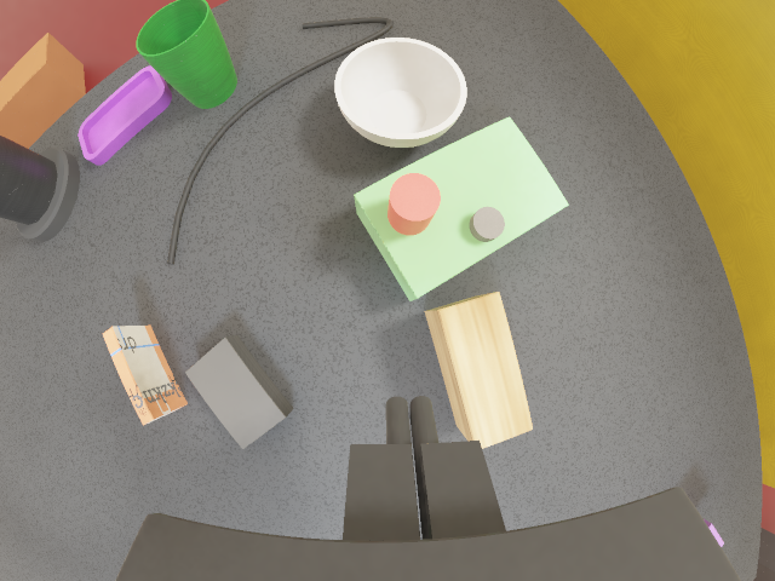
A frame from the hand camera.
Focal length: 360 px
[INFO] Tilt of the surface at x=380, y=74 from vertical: 34°
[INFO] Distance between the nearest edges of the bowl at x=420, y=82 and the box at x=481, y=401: 9.9 cm
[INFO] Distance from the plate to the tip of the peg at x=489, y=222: 0.9 cm
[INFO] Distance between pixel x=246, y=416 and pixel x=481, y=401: 14.2 cm
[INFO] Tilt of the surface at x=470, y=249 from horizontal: 0°
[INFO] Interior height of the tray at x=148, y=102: 0.9 cm
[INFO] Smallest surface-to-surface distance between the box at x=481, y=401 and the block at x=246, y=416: 10.2 cm
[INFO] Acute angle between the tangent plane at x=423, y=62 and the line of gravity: 18°
